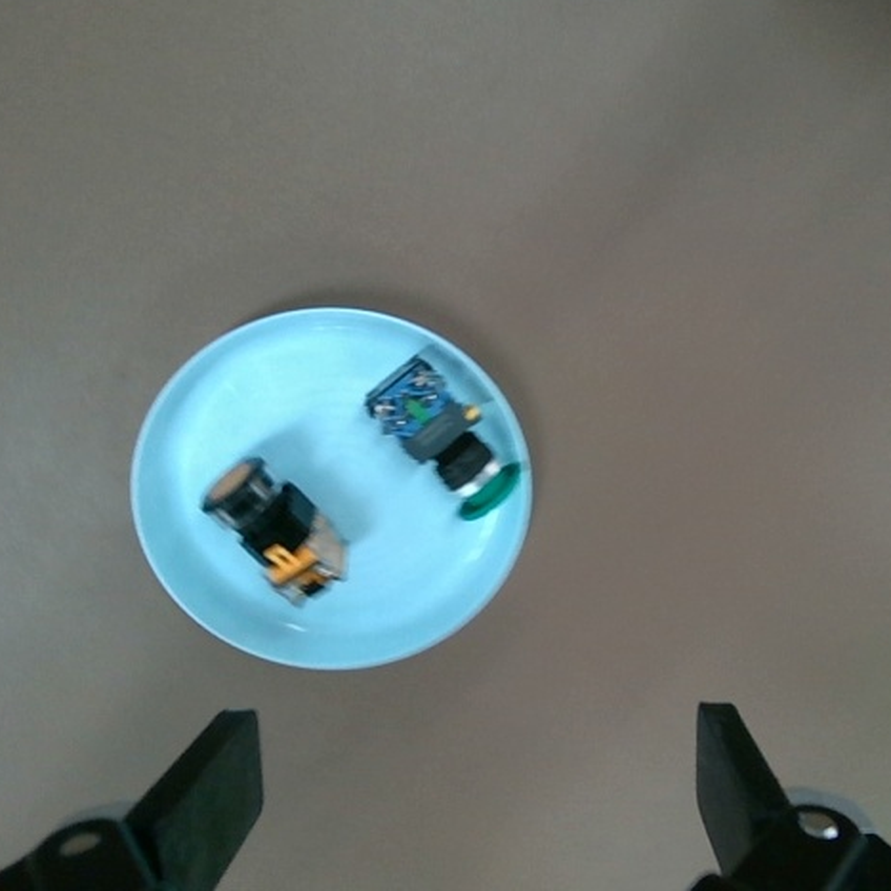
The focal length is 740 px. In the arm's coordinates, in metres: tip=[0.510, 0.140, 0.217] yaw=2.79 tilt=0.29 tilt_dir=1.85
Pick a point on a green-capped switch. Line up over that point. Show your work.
Green-capped switch: pixel (439, 435)
Where the gripper would land: (434, 450)
Offset right in the image: about 0.003 m
Offset up in the image: about 0.006 m
Image right, in the arm's axes = (cos(yaw), sin(yaw)) = (cos(2.79), sin(2.79)) = (-0.939, 0.344)
Image up, in the arm's axes = (-sin(yaw), cos(yaw)) = (-0.344, -0.939)
Move = offset right * image right + offset up * image up = 0.003 * (-0.939, 0.344) + 0.006 * (-0.344, -0.939) = (-0.005, -0.005) m
Goal = tip + move = (0.510, 0.140) + (-0.005, -0.005) = (0.505, 0.135) m
Length of the move = sqrt((-0.005)^2 + (-0.005)^2) = 0.007 m
Already lined up (within 0.02 m)? 0.007 < 0.02, so yes
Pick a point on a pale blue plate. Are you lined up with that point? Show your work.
Pale blue plate: pixel (329, 485)
Where the gripper would land: (434, 450)
Offset right in the image: about -0.052 m
Offset up in the image: about -0.023 m
Image right, in the arm's axes = (cos(yaw), sin(yaw)) = (cos(2.79), sin(2.79)) = (-0.939, 0.344)
Image up, in the arm's axes = (-sin(yaw), cos(yaw)) = (-0.344, -0.939)
Move = offset right * image right + offset up * image up = -0.052 * (-0.939, 0.344) + (-0.023) * (-0.344, -0.939) = (0.057, 0.004) m
Goal = tip + move = (0.510, 0.140) + (0.057, 0.004) = (0.567, 0.144) m
Length of the move = sqrt(0.057^2 + 0.004^2) = 0.057 m
Lined up (within 0.02 m)? 0.057 >= 0.02, so no
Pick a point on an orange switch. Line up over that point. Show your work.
Orange switch: pixel (273, 529)
Where the gripper would land: (434, 450)
Offset right in the image: about -0.074 m
Offset up in the image: about -0.029 m
Image right, in the arm's axes = (cos(yaw), sin(yaw)) = (cos(2.79), sin(2.79)) = (-0.939, 0.344)
Image up, in the arm's axes = (-sin(yaw), cos(yaw)) = (-0.344, -0.939)
Move = offset right * image right + offset up * image up = -0.074 * (-0.939, 0.344) + (-0.029) * (-0.344, -0.939) = (0.079, 0.002) m
Goal = tip + move = (0.510, 0.140) + (0.079, 0.002) = (0.589, 0.142) m
Length of the move = sqrt(0.079^2 + 0.002^2) = 0.079 m
Already lined up (within 0.02 m)? 0.079 >= 0.02, so no
